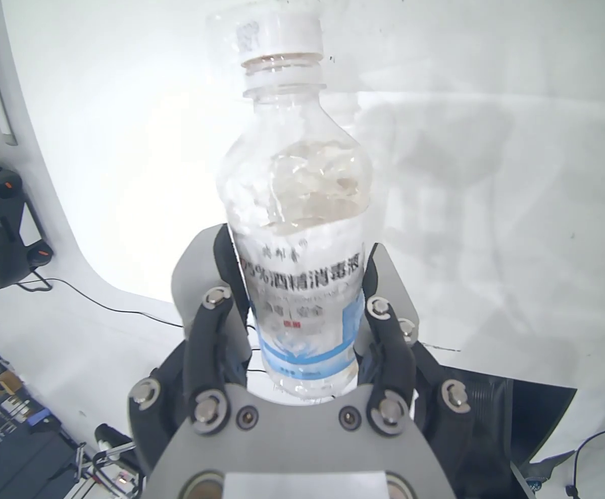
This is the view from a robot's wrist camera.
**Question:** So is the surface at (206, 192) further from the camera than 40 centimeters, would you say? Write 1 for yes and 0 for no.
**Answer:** 0

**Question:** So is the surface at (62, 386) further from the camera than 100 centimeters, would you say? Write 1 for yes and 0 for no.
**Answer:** 1

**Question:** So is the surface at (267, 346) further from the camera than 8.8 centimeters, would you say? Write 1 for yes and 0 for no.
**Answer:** 1

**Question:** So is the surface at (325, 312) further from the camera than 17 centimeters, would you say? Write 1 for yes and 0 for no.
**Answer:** 0

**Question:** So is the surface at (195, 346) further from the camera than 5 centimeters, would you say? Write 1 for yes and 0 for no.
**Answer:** 1

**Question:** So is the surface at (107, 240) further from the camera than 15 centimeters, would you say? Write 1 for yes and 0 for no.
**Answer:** 1

